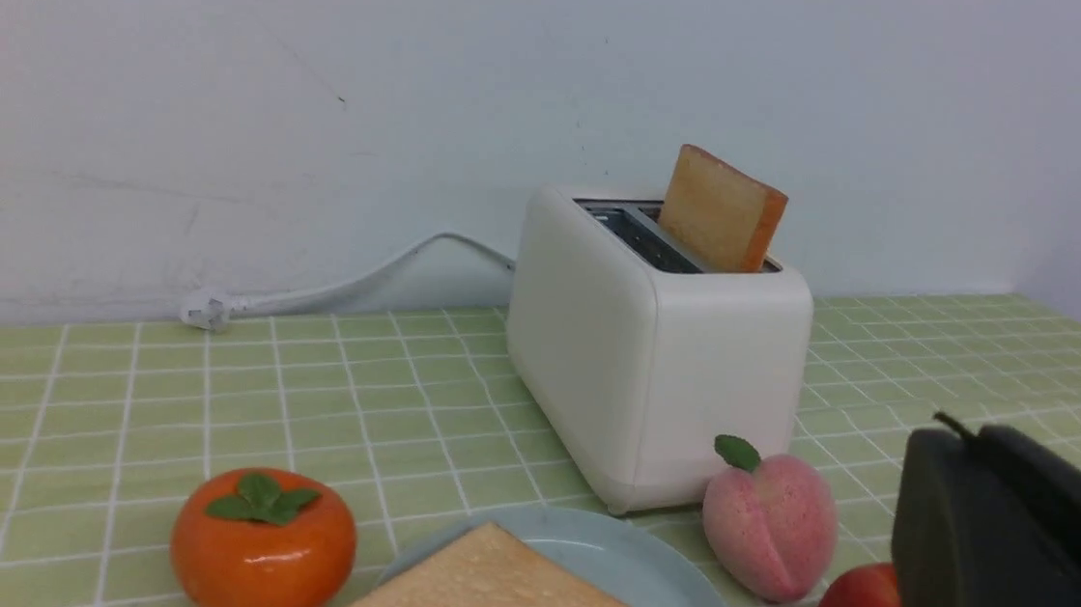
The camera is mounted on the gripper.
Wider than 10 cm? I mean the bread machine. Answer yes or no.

Yes

